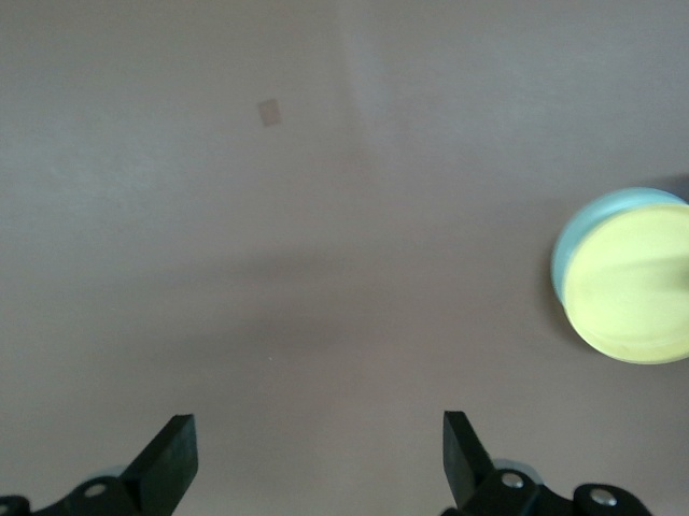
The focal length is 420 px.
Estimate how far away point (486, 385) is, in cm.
54.8
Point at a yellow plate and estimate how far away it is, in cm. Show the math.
Position in the image: (628, 273)
Edge pixels: (626, 212), (626, 361)
Size in the image = 361 - 212 = 149 px
True size ≈ 17.5 cm
Depth = focal length · true size / size in the image = 420 · 17.5 / 149 = 49.3 cm
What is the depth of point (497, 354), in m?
0.538
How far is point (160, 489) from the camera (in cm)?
12.2
